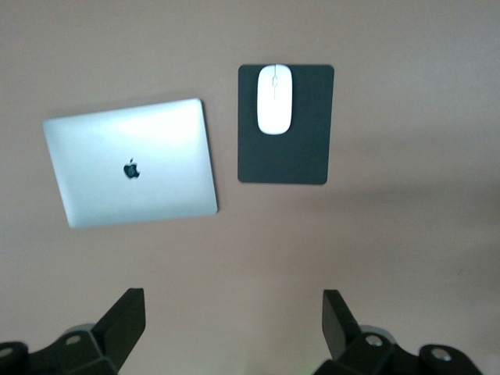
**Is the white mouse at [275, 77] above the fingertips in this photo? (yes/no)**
yes

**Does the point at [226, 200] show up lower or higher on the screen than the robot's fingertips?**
higher

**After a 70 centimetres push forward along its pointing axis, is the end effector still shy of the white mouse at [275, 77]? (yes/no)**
no

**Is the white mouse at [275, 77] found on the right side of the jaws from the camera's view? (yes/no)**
yes

